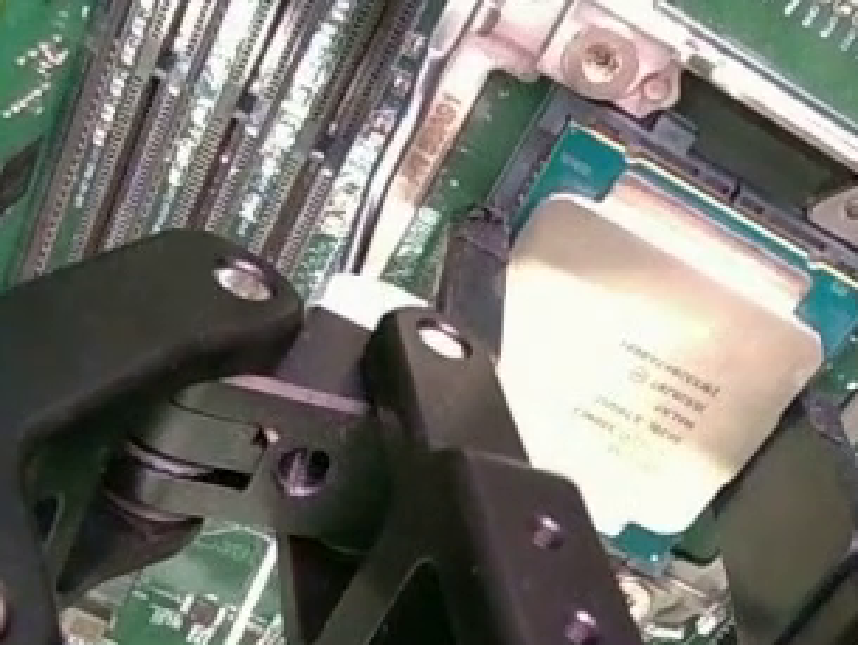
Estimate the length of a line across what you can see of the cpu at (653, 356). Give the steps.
Physical size ~ 4.3 cm
Edges: (508, 264), (771, 432)
Size in the image = sqrt((771 - 508)**2 + (432 - 264)**2) = 312 px
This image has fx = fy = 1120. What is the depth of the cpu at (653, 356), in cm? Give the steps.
Distance from the camera = focal length * physical size / size in the image = 1120 * 4.3 / 312 = 15.4 cm
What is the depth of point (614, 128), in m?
0.135
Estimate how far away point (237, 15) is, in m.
0.130
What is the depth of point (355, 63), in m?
0.133
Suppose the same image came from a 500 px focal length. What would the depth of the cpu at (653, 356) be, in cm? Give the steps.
Distance from the camera = focal length * physical size / size in the image = 500 * 4.3 / 312 = 6.9 cm
